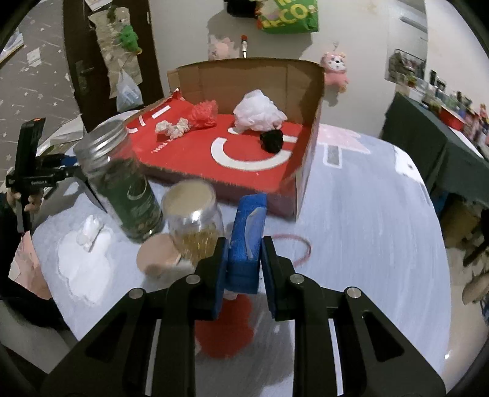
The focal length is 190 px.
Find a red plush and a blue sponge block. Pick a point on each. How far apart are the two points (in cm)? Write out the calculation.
Red plush: at (223, 336), depth ~ 10.8 cm
Blue sponge block: at (243, 258), depth ~ 10.5 cm
Gap in the image plane ~ 6.8 cm
Depth gap = 10.8 - 10.5 = 0.3 cm
Total distance = sqrt(gap in the image plane**2 + depth gap**2) = sqrt(6.8**2 + 0.3**2) = 6.8 cm
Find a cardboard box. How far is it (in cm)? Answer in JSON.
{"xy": [214, 154], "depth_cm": 29.5}
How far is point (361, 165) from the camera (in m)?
0.263
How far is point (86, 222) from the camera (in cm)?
18.8
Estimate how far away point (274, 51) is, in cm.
93.0
